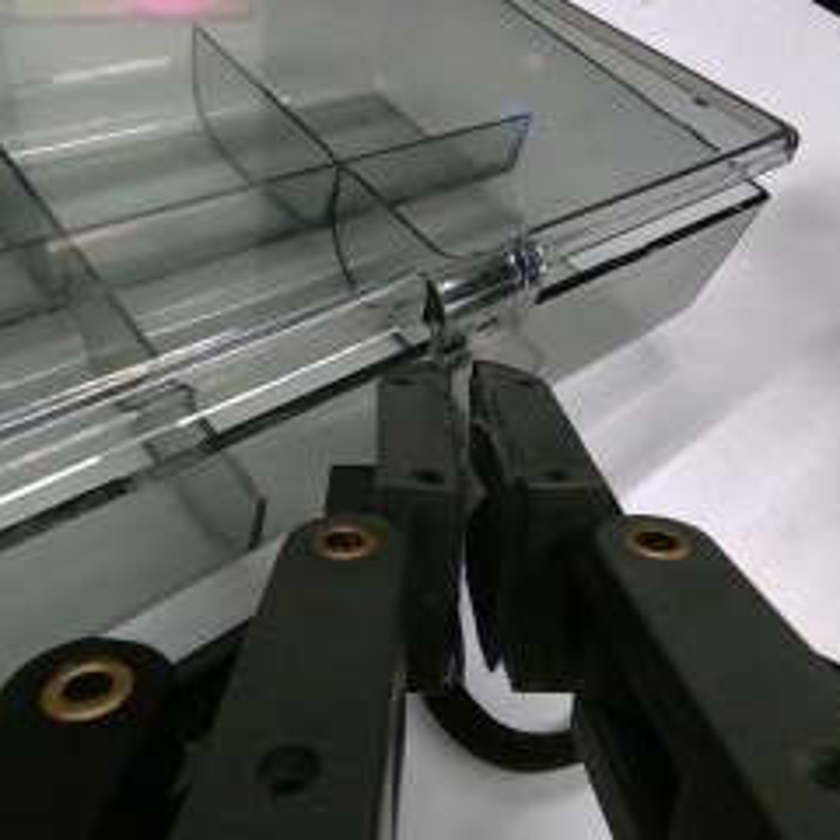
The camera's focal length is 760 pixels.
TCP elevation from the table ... 29 millimeters
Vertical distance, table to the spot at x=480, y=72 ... 29 millimeters
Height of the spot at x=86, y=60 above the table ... 20 millimeters
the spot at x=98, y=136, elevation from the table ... 0 millimeters
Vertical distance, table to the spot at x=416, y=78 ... 16 millimeters
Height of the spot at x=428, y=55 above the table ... 24 millimeters
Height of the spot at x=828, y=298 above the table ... 0 millimeters
